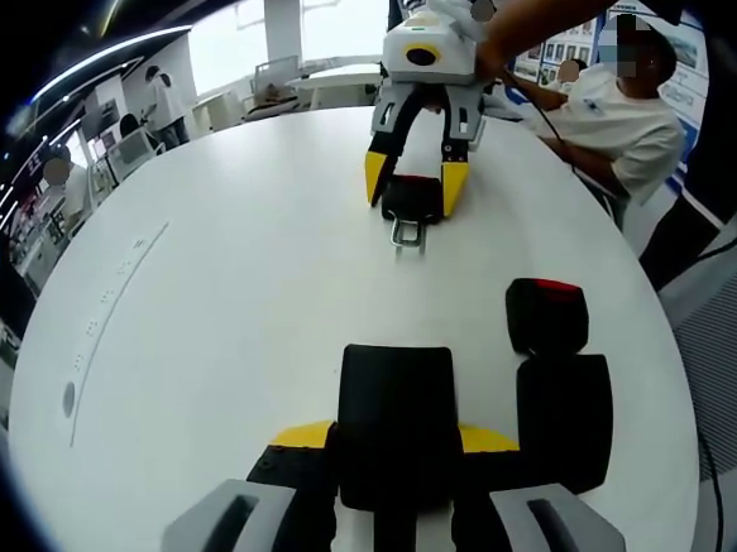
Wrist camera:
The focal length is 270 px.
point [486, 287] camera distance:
174 millimetres.
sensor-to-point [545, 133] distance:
680 millimetres.
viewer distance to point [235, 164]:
367 millimetres.
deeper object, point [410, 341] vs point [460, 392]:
Point [410, 341].
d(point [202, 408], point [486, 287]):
206 millimetres.
